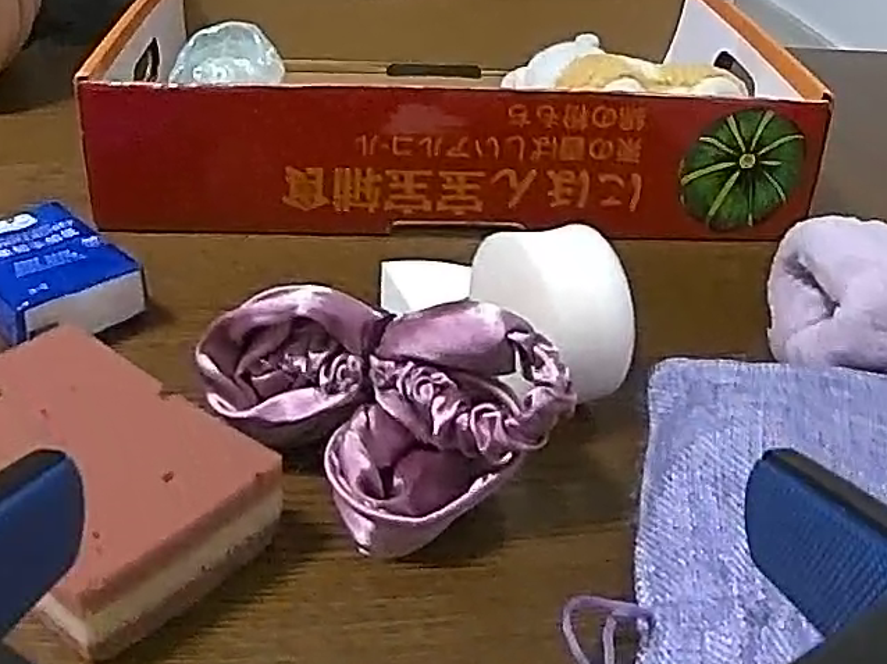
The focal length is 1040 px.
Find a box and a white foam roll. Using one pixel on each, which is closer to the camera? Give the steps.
Box: pixel (445, 166), depth ≈ 43.8 cm
White foam roll: pixel (560, 299), depth ≈ 31.3 cm
Compare the depths: 31.3 < 43.8
Closer: white foam roll
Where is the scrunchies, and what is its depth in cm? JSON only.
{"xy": [389, 400], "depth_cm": 29.4}
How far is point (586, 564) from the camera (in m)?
0.281
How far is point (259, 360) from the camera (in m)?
0.304
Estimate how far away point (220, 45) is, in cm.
51.4
